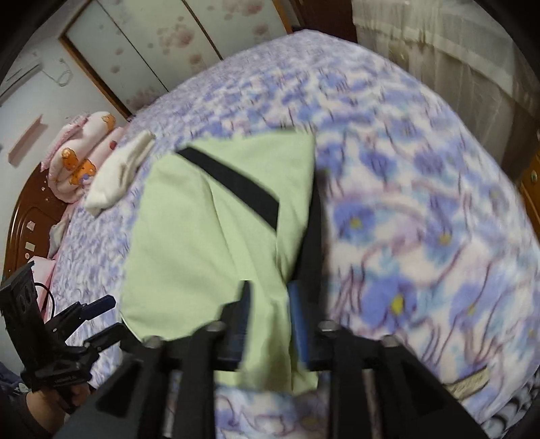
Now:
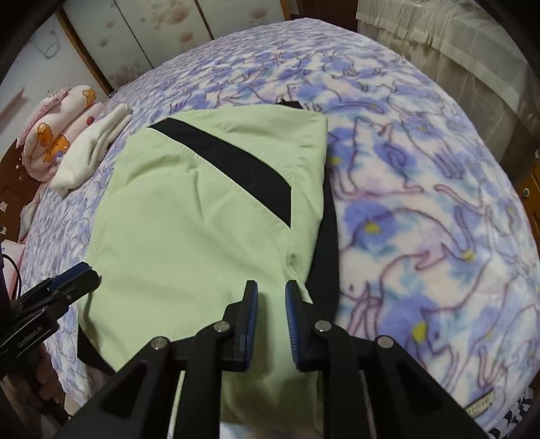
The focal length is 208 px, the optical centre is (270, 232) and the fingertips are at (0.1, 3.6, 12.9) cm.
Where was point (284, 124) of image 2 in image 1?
[278, 150]
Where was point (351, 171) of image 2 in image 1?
[340, 179]
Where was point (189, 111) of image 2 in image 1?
[207, 140]
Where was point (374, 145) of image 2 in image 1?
[360, 153]
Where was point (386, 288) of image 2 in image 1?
[367, 270]
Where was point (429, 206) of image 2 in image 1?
[405, 200]
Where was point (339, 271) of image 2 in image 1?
[327, 259]
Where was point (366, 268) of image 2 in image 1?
[350, 255]
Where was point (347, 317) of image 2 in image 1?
[336, 295]
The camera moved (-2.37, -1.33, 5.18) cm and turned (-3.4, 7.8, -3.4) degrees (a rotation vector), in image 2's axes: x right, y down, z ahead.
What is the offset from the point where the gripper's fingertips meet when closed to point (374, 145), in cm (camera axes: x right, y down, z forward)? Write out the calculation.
In image 1: (360, 153)
Lens distortion: too large to triangulate
Depth by eye ≈ 18.5 cm
Right of the camera ≈ 11.0 cm
Down from the camera ≈ -9.2 cm
From the fingertips = (right, down, depth) − fingertips = (11.0, -9.2, 18.5) − (0.1, 3.6, 12.9) = (10.9, -12.8, 5.6) cm
Between the fingers? no
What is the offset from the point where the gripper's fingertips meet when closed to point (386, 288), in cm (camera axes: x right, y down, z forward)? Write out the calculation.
In image 1: (367, 270)
Lens distortion: too large to triangulate
Depth by eye ≈ 13.2 cm
Right of the camera ≈ 8.5 cm
Down from the camera ≈ 4.1 cm
From the fingertips = (right, down, depth) − fingertips = (8.5, 4.1, 13.2) − (0.1, 3.6, 12.9) = (8.4, 0.5, 0.3) cm
Between the fingers? no
